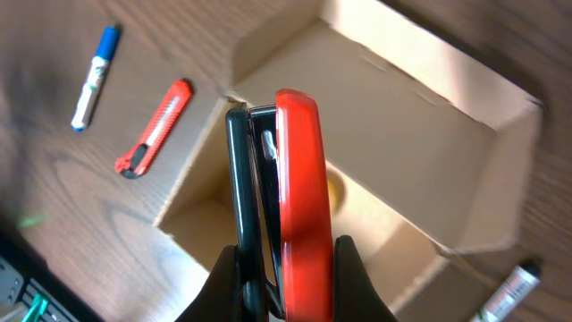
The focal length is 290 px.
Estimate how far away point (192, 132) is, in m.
0.339
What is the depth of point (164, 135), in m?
0.343
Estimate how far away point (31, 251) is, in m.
0.448
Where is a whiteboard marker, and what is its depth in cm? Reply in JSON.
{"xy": [110, 38], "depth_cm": 33.5}
